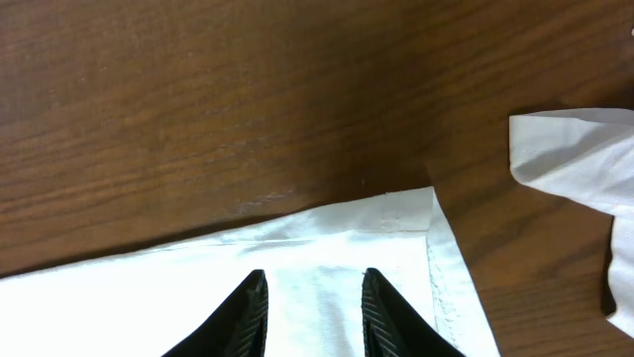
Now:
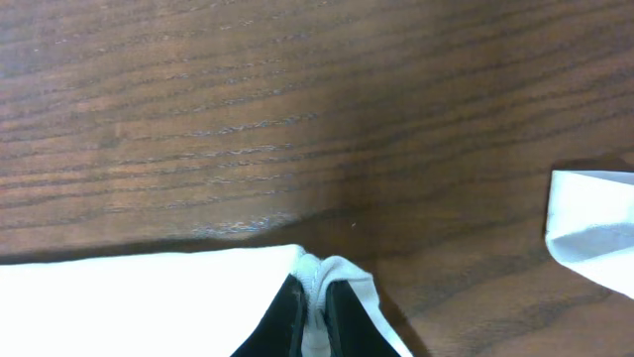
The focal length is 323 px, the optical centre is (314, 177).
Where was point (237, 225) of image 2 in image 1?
[270, 195]
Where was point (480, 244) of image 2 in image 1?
[462, 181]
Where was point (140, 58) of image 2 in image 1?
[171, 74]
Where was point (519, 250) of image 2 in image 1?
[492, 181]
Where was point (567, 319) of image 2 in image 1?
[534, 228]
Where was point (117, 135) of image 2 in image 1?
[161, 139]
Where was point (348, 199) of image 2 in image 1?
[356, 162]
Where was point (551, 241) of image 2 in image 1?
[514, 169]
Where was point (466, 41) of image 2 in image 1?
[430, 26]
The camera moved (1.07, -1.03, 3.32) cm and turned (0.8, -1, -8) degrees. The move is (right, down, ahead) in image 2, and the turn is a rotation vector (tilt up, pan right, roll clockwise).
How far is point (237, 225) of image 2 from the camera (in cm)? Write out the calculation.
Match in image 1: (270, 195)
Lens distortion: small
Corrected for the turn = (270, 195) rotated by (-0.8, 1, 8) degrees = (273, 194)
Disparity in x = 273 - 237 = 36 px
Pixels from centre = 273 - 314 = -41 px
Depth = (focal length · move right - pixels from centre · move ahead) / disparity = (323 · 1.07 - (-41) · 3.32) / 36 = (345.61 - (-136.12)) / 36 = 481.73 / 36 = 13.4 cm
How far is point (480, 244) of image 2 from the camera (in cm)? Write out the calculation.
Match in image 1: (462, 181)
Lens distortion: small
Corrected for the turn = (462, 181) rotated by (-0.8, 1, 8) degrees = (467, 207)
Disparity in y = 207 - 244 = -37 px
Pixels from centre = 207 - 177 = 30 px
Depth = (focal length · move down - pixels from centre · move ahead) / disparity = (323 · (-1.03) - 30 · 3.32) / (-37) = (-332.69 - 99.6) / (-37) = -432.29 / (-37) = 11.7 cm
